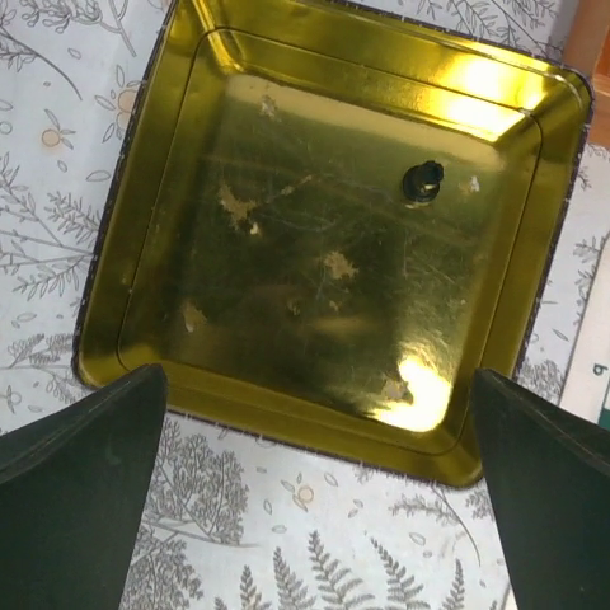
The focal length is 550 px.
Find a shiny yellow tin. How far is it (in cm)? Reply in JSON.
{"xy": [319, 295], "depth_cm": 25.9}
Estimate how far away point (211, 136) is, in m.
0.256
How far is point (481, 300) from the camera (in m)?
0.259
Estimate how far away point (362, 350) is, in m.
0.259
